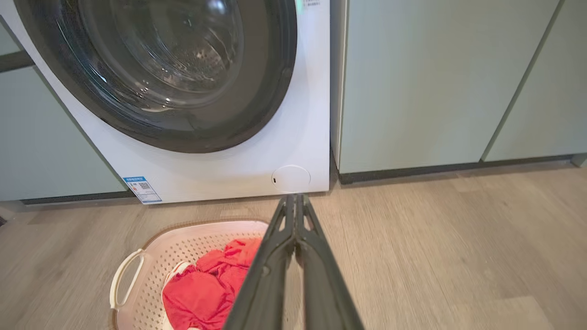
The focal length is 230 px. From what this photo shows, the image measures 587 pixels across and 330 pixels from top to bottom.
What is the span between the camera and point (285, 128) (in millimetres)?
541

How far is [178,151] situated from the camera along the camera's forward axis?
54.2 centimetres

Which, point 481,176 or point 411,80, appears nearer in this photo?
point 411,80

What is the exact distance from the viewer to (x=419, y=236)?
0.57m

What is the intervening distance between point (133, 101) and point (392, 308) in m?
0.71

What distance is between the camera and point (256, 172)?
0.63 meters

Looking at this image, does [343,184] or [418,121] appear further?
[343,184]

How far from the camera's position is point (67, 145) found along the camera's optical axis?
58.0 cm

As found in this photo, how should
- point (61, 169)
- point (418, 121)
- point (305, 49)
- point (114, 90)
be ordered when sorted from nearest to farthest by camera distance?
1. point (305, 49)
2. point (114, 90)
3. point (418, 121)
4. point (61, 169)

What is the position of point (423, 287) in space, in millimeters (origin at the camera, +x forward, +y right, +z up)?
(481, 286, -268)

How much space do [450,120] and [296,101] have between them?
393 mm

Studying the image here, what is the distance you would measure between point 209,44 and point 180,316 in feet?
1.75

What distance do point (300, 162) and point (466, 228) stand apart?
0.47 m

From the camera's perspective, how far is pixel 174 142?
0.53 m

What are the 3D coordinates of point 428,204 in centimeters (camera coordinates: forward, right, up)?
(64.7, 39.3, -11.7)

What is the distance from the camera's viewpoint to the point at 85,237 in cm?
68.5

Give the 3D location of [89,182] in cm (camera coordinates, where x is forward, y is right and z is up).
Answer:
(67.5, -62.0, -5.7)

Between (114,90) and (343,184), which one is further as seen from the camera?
(343,184)

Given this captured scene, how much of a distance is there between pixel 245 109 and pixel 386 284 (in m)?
0.49

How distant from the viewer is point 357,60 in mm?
460

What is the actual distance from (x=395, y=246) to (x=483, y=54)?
0.47 metres

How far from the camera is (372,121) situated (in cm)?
55.3

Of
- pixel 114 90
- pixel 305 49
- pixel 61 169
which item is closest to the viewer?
pixel 305 49
